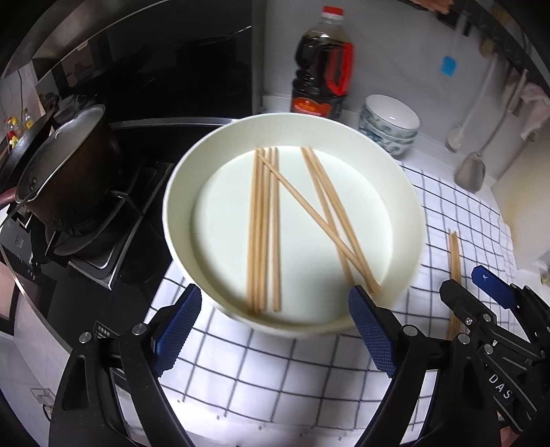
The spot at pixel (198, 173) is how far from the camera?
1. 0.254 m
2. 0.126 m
1
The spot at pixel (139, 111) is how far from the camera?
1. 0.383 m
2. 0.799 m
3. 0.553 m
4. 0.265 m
1
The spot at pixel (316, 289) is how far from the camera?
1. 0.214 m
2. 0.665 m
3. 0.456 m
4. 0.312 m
1
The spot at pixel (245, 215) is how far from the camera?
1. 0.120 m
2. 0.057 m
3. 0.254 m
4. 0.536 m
3
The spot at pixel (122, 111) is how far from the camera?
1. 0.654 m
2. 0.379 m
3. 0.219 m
2
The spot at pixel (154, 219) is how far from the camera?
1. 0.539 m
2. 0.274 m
2
